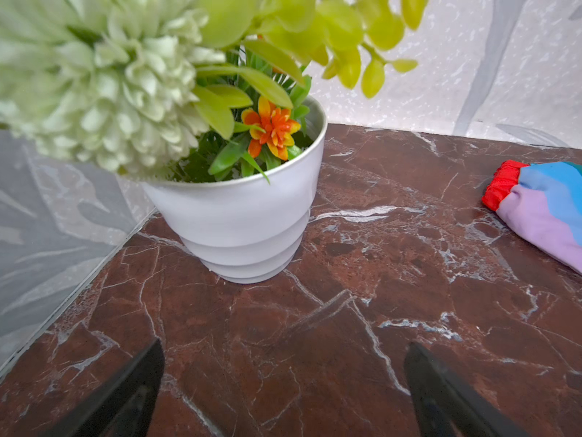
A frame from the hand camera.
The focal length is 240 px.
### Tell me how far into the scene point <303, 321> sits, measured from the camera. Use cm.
about 18.9cm

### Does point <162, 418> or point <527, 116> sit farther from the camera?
point <527, 116>

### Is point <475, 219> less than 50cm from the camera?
yep

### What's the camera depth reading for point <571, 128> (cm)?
about 35.3cm

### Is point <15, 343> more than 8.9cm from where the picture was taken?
yep

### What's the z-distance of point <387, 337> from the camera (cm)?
about 18.0cm

